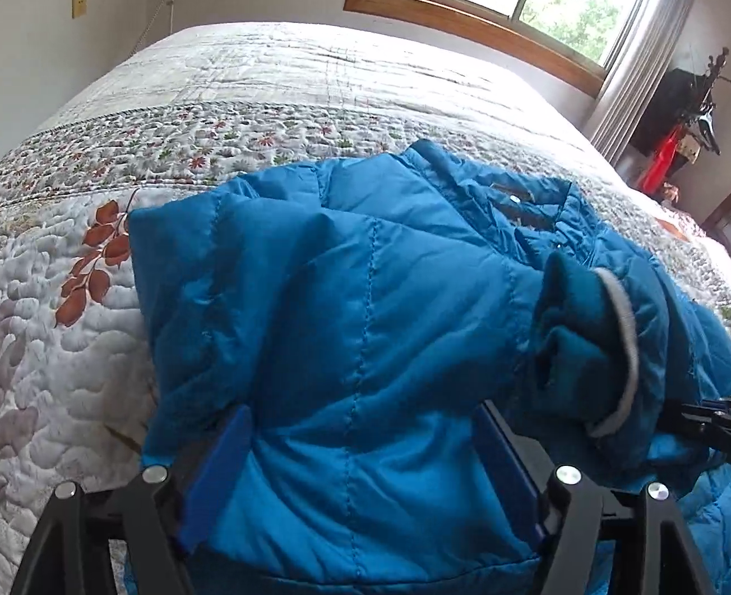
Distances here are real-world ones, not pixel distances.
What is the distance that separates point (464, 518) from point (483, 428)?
32 mm

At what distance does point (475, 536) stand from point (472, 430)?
38mm

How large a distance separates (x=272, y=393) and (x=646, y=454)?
171 mm

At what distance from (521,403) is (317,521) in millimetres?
90

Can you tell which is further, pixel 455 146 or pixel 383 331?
pixel 455 146

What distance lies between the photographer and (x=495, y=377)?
4.84 inches

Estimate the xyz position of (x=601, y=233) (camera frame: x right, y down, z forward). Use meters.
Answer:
(0.219, -0.064, 0.263)

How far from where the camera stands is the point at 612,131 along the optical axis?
1.443m

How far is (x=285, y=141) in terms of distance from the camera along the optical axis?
27.0cm

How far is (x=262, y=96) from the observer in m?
0.343

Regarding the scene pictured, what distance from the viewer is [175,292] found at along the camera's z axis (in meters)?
0.109

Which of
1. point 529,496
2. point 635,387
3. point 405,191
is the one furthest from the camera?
point 405,191

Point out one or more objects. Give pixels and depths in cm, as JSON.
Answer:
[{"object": "blue quilted puffer jacket", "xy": [361, 310], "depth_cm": 11.9}]

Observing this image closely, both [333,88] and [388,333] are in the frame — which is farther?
[333,88]

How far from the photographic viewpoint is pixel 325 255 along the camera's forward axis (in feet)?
0.409

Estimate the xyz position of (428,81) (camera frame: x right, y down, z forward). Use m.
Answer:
(0.106, -0.366, 0.495)

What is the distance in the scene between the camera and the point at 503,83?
2.143 feet

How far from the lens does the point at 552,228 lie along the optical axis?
10.29 inches
